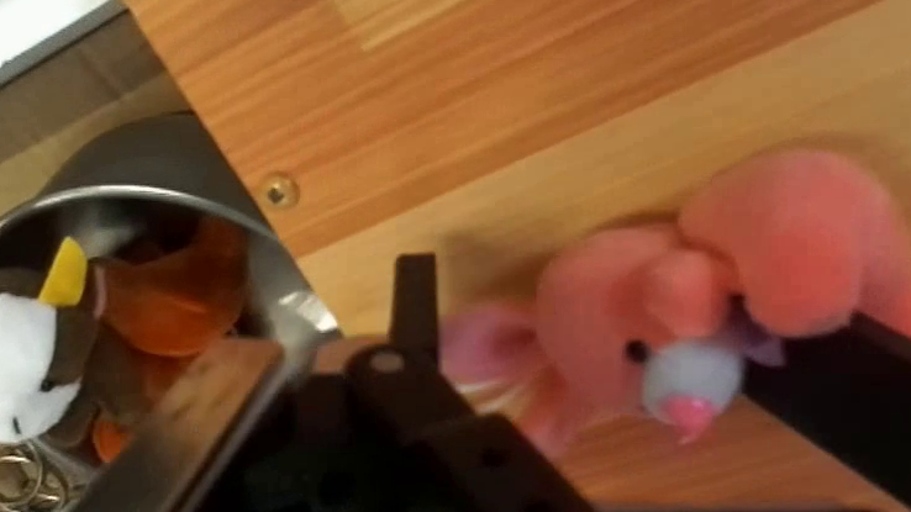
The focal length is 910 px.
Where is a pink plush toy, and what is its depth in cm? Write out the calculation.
Position in the image: (633, 339)
Edges: (489, 388), (904, 230)
Size in pixels = √((904 − 489)² + (388 − 230)²) = 444 px
Physical size ≈ 7.9 cm
Depth = focal length × physical size / size in pixels = 910 × 7.9 / 444 = 16.2 cm
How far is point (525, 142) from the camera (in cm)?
16.9
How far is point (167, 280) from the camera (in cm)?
26.3
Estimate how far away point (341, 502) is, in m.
0.118
